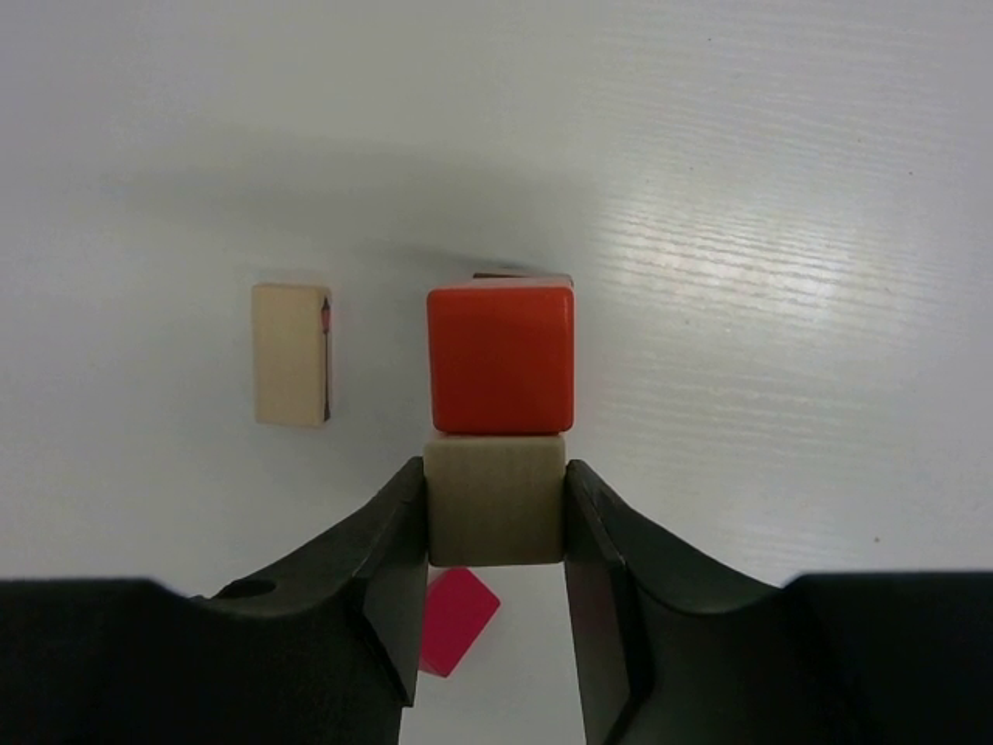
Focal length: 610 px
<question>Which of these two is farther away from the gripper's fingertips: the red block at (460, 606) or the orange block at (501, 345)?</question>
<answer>red block</answer>
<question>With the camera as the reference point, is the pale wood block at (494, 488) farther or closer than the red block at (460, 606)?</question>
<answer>closer</answer>
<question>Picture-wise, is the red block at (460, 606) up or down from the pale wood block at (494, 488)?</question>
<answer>down</answer>
